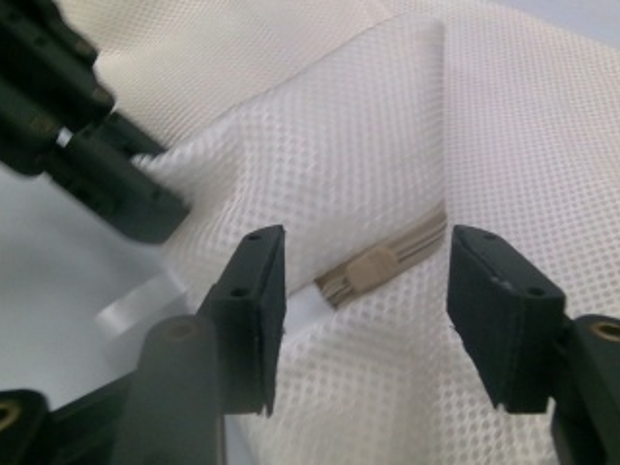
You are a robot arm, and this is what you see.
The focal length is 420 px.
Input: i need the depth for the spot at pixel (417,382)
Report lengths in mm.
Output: 135 mm
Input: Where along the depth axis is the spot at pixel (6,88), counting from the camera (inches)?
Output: 5.4 in
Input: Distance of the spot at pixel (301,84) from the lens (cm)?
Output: 16.7 cm
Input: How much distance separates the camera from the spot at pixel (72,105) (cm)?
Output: 16.0 cm
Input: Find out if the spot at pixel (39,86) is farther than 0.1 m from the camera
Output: yes
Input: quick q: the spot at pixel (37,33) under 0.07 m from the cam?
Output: no
